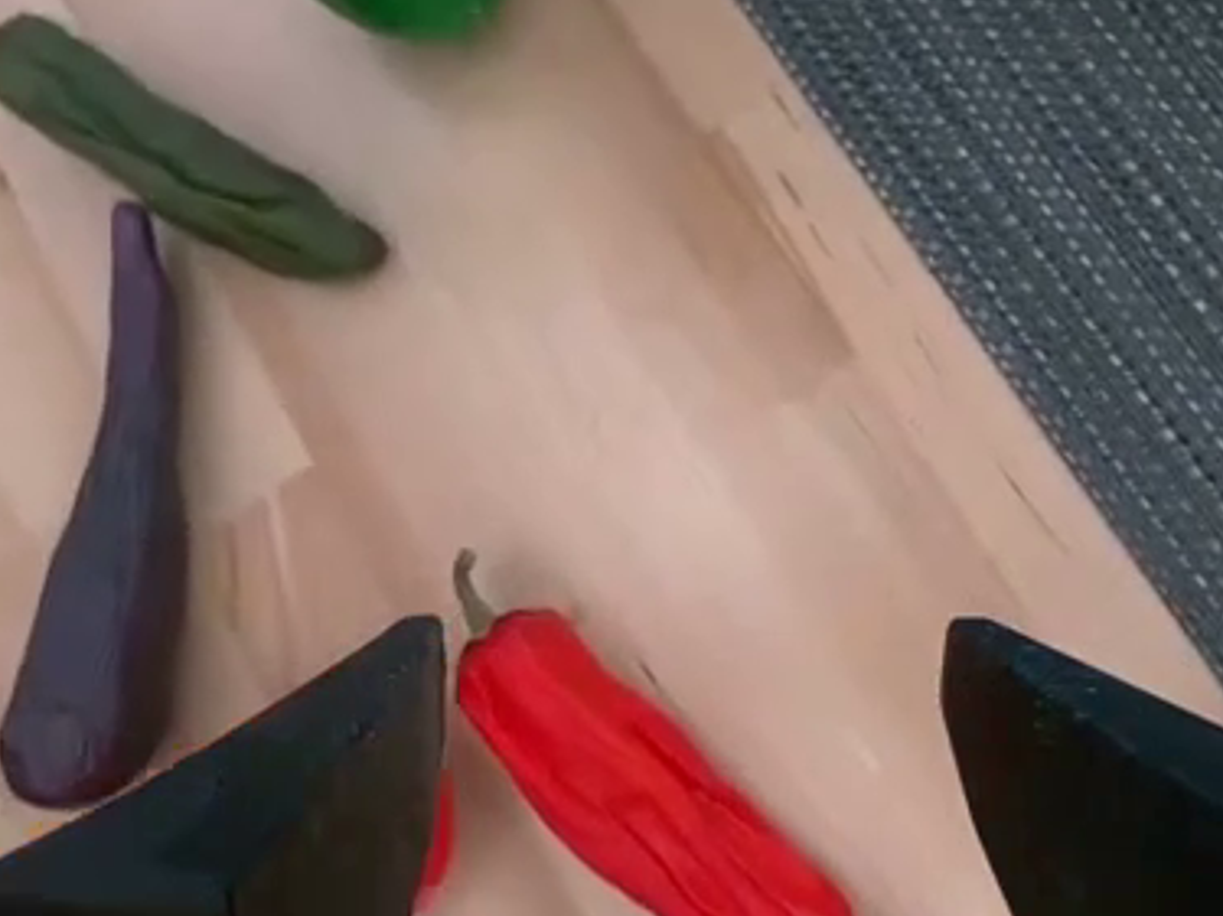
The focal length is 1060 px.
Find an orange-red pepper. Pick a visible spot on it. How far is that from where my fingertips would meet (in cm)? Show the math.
Where the fingertips would meet: pixel (711, 657), depth ≈ 10.9 cm
Orange-red pepper: pixel (621, 783), depth ≈ 24.4 cm
Forward = object depth - fingertip depth = 24.4 - 10.9 = 13.5 cm
Right of the fingertips ≈ -0.8 cm
Down from the fingertips ≈ 5.2 cm
Distance = sqrt(forward^2 + right^2 + down^2) = sqrt(13.5^2 + (-0.8)^2 + 5.2^2) = 14.5 cm
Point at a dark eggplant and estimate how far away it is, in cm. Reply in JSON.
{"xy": [83, 725], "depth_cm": 27.0}
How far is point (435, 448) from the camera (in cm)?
29.0
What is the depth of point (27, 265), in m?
0.329
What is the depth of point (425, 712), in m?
0.094
